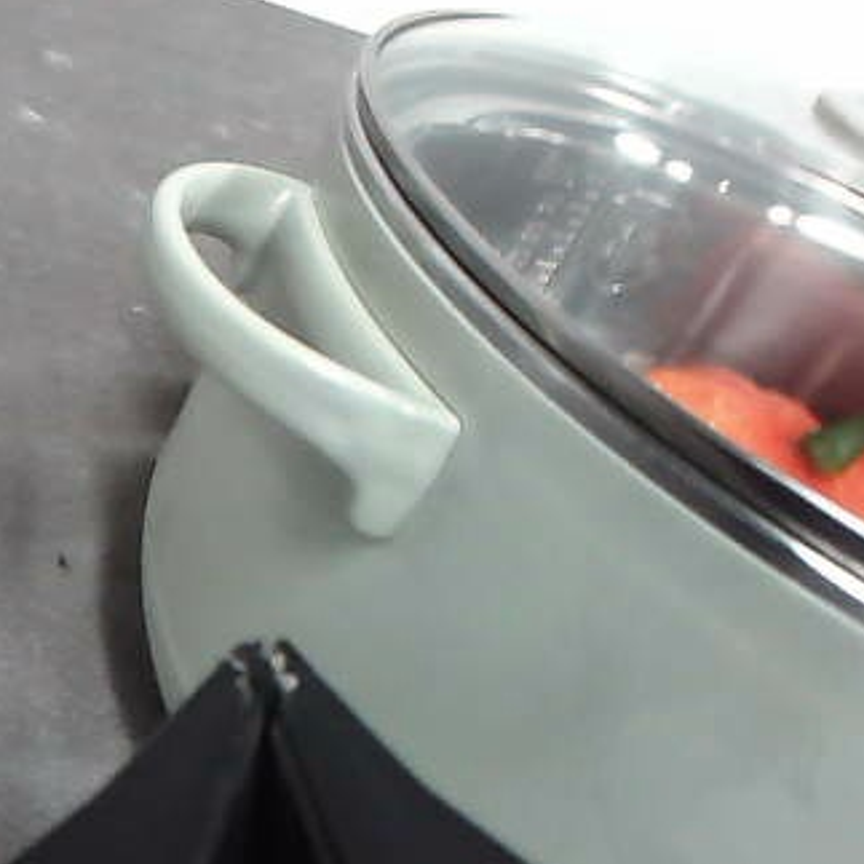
What's the left-right separation from the fingertips to the curved green stem? Right by 12.6 cm
Tool tip moves 7 cm along its heading. Still short of the curved green stem afterwards? Yes
